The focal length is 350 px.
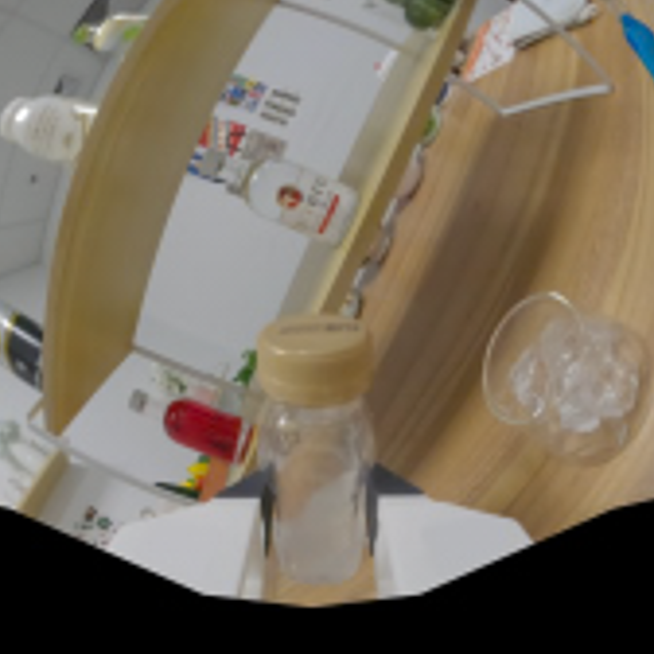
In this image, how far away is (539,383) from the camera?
155 mm

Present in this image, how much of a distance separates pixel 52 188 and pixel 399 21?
8.660ft

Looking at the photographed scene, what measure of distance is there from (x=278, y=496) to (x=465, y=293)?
11.58 inches

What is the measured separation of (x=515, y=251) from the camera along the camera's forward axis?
0.887 feet

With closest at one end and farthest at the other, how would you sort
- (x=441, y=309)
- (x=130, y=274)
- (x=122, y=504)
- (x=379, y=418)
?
(x=130, y=274)
(x=441, y=309)
(x=379, y=418)
(x=122, y=504)

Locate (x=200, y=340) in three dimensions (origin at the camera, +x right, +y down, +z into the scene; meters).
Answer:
(-0.818, 0.098, 2.107)

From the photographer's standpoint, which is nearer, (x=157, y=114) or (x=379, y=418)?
(x=157, y=114)

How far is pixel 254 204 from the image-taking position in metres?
0.19

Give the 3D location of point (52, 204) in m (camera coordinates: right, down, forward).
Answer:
(-1.948, -0.835, 1.698)

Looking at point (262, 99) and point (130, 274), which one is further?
point (262, 99)

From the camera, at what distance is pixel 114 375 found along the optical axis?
4.510 feet

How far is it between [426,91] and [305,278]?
0.18 metres

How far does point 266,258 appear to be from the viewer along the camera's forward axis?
6.542 ft

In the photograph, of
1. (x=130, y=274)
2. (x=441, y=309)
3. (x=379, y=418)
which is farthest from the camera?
(x=379, y=418)

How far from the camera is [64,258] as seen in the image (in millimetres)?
160

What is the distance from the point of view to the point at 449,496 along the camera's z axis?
24.1cm

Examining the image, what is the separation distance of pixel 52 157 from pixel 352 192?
0.22 meters

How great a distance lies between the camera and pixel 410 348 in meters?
0.41

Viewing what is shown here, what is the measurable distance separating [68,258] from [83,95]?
94.42 inches

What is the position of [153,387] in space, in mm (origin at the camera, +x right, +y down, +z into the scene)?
(-816, 300, 1453)

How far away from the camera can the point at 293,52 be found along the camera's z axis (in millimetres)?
1541

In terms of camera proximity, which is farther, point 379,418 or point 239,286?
point 239,286

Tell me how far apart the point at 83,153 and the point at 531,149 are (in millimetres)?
391
